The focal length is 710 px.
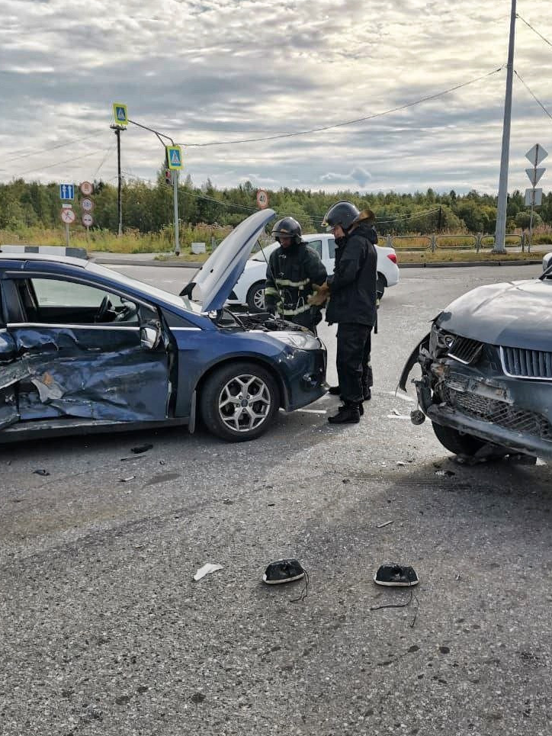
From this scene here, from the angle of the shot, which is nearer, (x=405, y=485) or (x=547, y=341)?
(x=547, y=341)

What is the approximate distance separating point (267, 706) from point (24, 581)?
1.49m

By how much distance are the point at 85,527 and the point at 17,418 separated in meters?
1.31

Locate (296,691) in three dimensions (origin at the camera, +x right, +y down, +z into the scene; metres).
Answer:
(0.07, 1.17, 2.59)

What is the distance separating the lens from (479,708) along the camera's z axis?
2.48 m

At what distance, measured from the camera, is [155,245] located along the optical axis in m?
36.9

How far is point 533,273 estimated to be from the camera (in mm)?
21452

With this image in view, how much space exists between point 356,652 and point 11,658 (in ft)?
4.43

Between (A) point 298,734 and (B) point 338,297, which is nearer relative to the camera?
(A) point 298,734

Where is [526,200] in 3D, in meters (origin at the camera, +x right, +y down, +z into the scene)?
(8.17, -5.48, 23.18)

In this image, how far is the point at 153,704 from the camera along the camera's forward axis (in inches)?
99.7

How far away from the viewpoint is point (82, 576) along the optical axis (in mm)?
3458

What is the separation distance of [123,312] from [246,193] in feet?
235

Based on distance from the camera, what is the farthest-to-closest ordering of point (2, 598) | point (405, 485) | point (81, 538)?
point (405, 485) → point (81, 538) → point (2, 598)

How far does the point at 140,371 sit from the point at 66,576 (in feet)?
6.72

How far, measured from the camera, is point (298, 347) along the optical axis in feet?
19.1

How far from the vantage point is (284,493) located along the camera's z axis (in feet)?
14.8

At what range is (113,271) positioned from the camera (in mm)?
5771

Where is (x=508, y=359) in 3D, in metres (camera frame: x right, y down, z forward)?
(1.30, -0.05, 3.96)

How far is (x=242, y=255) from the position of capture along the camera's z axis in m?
5.92

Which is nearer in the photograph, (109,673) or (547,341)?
(109,673)

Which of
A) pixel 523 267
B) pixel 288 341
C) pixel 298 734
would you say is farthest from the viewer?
pixel 523 267

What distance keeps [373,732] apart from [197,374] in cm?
335
